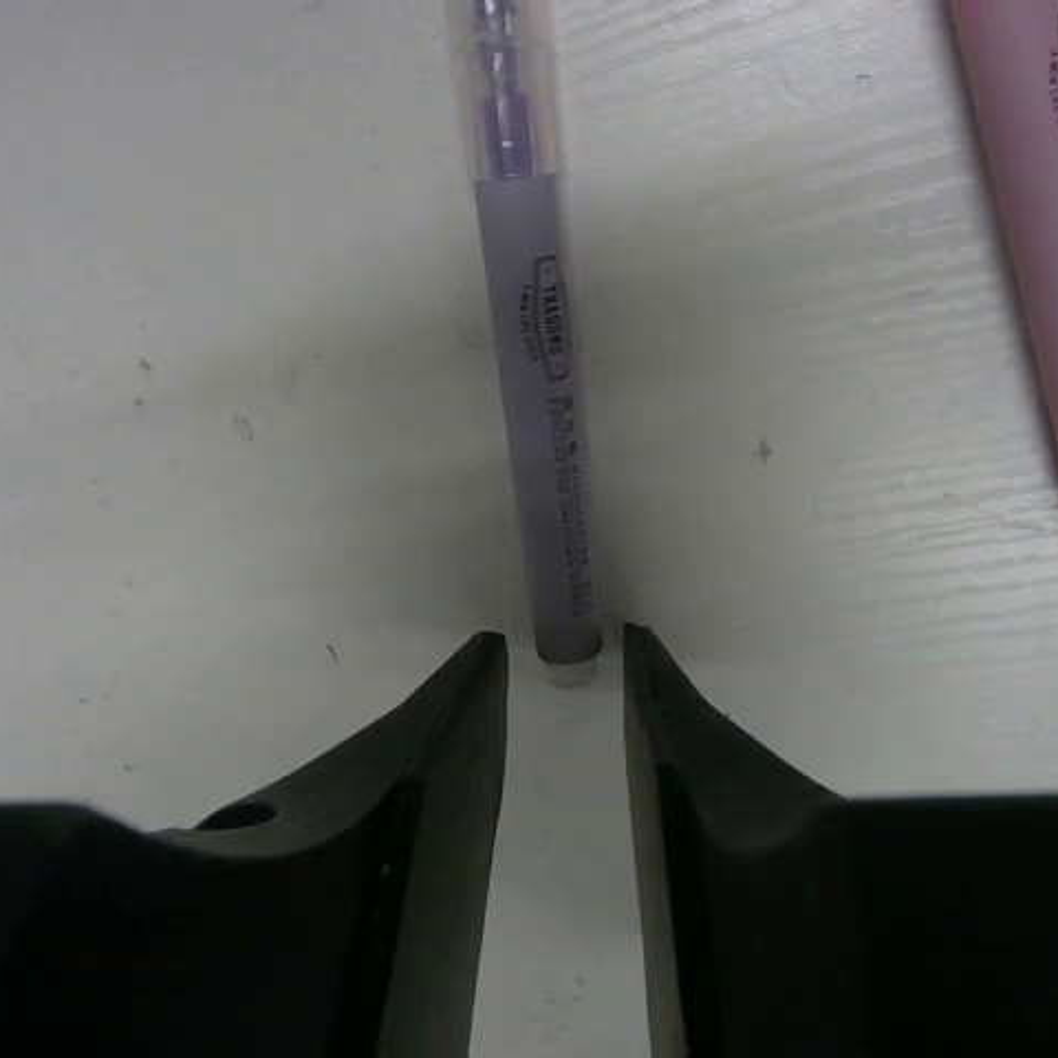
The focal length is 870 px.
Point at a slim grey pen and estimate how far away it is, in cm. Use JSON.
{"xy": [499, 34], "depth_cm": 11.7}
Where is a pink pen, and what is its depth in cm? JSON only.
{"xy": [1015, 42], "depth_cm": 10.3}
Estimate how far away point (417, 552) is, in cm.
15.3
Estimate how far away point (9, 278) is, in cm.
14.2
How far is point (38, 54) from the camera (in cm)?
12.6
